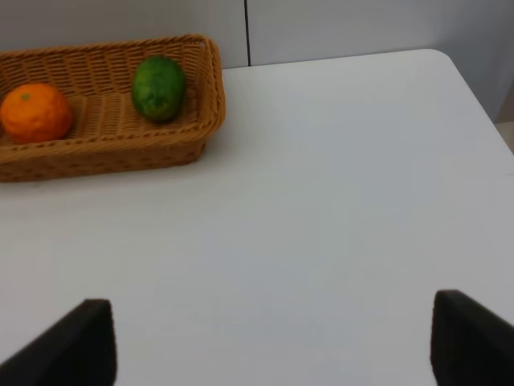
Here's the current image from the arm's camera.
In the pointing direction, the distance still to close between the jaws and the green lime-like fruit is thirty-nine centimetres.
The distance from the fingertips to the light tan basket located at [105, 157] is thirty-nine centimetres.
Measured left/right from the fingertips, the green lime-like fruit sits ten centimetres left.
